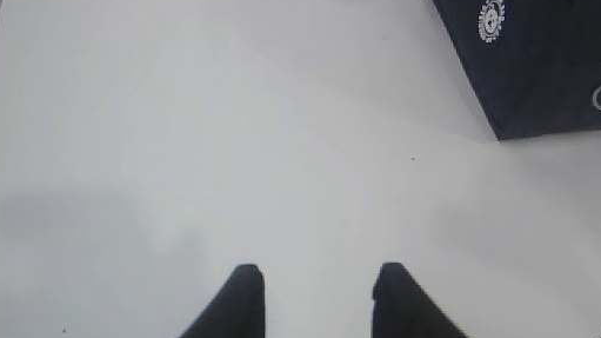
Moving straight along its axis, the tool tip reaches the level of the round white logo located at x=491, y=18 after 0.345 metres.
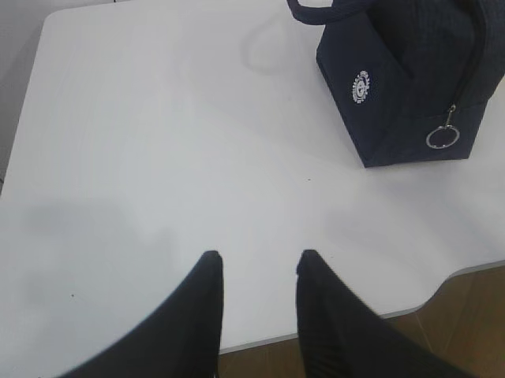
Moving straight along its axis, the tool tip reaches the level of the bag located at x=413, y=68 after 0.267 metres.
